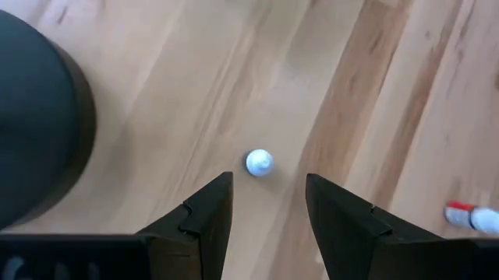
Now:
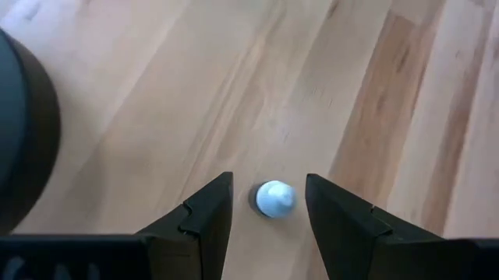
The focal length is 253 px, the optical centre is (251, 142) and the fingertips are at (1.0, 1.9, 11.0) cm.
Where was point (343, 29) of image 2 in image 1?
[323, 16]
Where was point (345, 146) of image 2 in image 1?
[319, 122]
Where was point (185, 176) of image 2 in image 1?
[192, 149]
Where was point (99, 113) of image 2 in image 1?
[123, 99]
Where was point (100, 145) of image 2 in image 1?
[126, 125]
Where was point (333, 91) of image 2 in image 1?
[312, 74]
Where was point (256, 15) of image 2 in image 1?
[246, 9]
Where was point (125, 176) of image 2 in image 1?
[147, 149]
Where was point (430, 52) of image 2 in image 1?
[402, 33]
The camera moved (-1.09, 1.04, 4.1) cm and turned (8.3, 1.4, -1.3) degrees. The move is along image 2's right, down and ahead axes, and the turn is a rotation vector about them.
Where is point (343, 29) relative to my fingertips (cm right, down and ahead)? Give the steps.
Same point in image 1: (323, 16)
Lens distortion: small
Corrected for the turn = (323, 16) rotated by (-8.3, -1.4, 1.3) degrees = (315, 61)
Disparity in y = 61 - 29 = 32 px
Pixels from centre = 61 - 142 = -81 px
Depth = (focal length × move down - pixels from centre × move ahead) / disparity = (253 × 1.04 - (-81) × 4.1) / 32 = (263.12 - (-332.1)) / 32 = 595.22 / 32 = 18.6 cm
Right of the camera = (x - centre x) × depth / focal length = (343 - 251) × 18.6 / 253 = 6.8 cm
Down from the camera = (y - centre y) × depth / focal length = (29 - 142) × 18.6 / 253 = -8.3 cm
Offset = (right, down, depth) - fingertips = (6.8, -8.3, 18.6) - (1.0, 1.9, 11.0) = (5.8, -10.2, 7.6) cm
Between the fingers? no
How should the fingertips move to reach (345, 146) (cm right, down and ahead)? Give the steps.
Same point in image 1: (319, 122)
Lens distortion: small
Corrected for the turn = (319, 122) rotated by (-8.3, -1.4, 1.3) degrees = (312, 160)
Disparity in x = 312 - 345 = -33 px
Pixels from centre = 312 - 251 = 61 px
Depth = (focal length × move right - pixels from centre × move ahead) / disparity = (253 × (-1.09) - 61 × 4.1) / (-33) = (-275.77 - 250.1) / (-33) = -525.87 / (-33) = 15.9 cm
Right of the camera = (x - centre x) × depth / focal length = (345 - 251) × 15.9 / 253 = 5.9 cm
Down from the camera = (y - centre y) × depth / focal length = (146 - 142) × 15.9 / 253 = 0.3 cm
Offset = (right, down, depth) - fingertips = (5.9, 0.3, 15.9) - (1.0, 1.9, 11.0) = (4.9, -1.6, 4.9) cm
Between the fingers? no
